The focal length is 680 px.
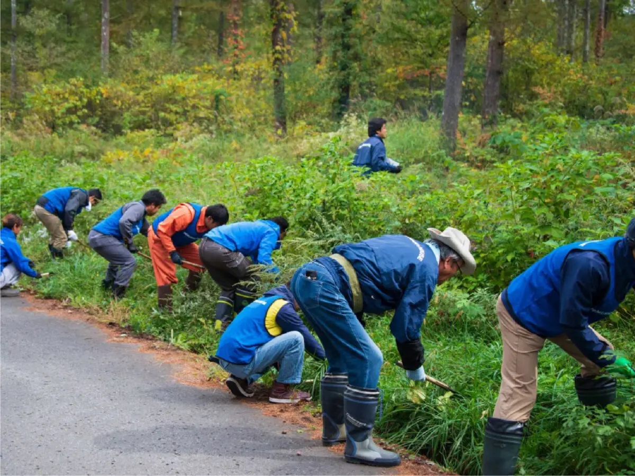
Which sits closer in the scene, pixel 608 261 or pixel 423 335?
pixel 608 261

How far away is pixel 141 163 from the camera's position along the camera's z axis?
18.8 m

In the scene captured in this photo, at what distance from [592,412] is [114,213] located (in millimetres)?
8185

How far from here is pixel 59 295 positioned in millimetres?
11227

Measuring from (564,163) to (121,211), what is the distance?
669cm

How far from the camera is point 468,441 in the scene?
5207mm

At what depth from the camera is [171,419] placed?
597 cm

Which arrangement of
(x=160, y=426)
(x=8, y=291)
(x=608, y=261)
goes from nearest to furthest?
1. (x=608, y=261)
2. (x=160, y=426)
3. (x=8, y=291)

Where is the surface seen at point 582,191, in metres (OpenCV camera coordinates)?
(3.00, -0.53, 7.68)

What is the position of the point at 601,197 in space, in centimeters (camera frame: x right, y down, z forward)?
(315, -45, 752)

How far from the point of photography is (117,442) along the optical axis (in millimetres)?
5402

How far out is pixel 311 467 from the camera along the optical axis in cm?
491

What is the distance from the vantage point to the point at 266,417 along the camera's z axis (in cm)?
605

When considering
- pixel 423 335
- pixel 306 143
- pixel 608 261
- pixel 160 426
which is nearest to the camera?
pixel 608 261

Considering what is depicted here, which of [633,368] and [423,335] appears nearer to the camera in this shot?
[633,368]

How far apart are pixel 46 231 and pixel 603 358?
11978 millimetres

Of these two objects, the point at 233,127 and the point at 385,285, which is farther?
the point at 233,127

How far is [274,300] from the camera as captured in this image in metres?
6.38

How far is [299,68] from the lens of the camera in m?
25.0

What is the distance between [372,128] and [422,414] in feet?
20.0

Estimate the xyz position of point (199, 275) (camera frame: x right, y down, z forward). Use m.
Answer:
(-1.72, 0.55, 9.90)

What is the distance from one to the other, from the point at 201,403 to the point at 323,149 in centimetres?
425

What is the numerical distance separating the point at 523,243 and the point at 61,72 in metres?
30.4
